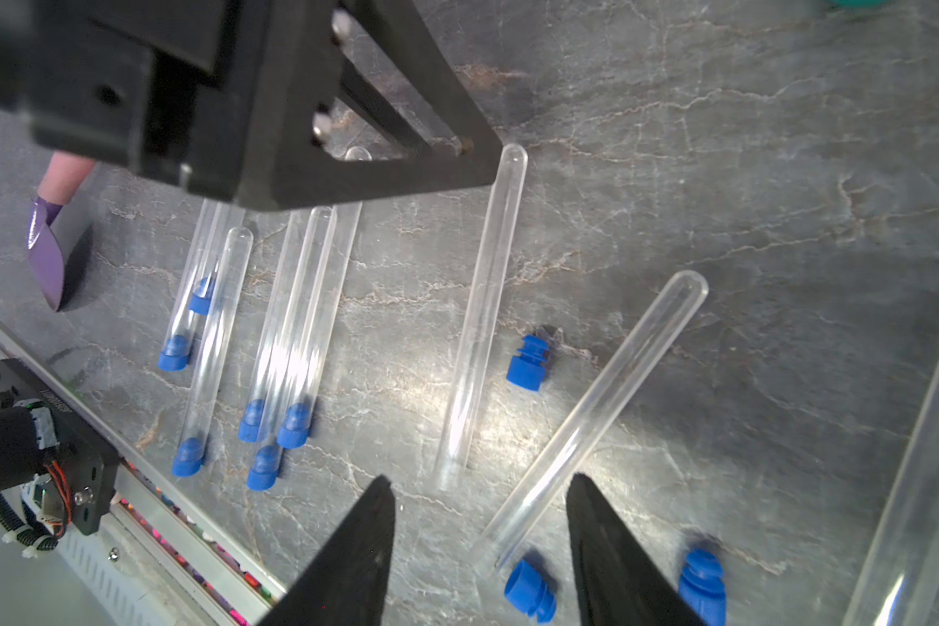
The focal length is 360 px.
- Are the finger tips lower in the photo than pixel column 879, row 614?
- No.
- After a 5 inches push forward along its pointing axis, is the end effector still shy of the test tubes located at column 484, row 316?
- no
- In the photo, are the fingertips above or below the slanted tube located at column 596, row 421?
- In the photo, the fingertips are below the slanted tube located at column 596, row 421.
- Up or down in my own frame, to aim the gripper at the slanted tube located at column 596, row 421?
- Shift down.
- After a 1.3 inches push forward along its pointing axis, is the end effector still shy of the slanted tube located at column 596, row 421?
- yes
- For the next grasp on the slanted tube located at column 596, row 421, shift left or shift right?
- Right, that's it.
